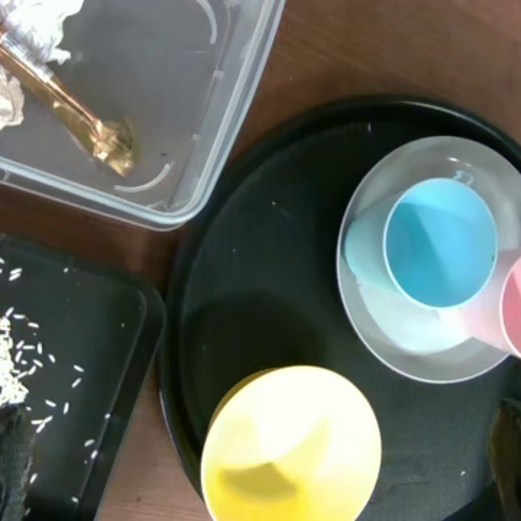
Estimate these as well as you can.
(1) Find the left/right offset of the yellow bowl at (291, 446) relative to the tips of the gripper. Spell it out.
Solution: Right two centimetres
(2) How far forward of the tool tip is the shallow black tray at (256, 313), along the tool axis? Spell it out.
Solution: Twenty-two centimetres
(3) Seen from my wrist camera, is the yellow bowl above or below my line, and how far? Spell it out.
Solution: Down twenty centimetres
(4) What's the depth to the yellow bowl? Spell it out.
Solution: Thirty-four centimetres
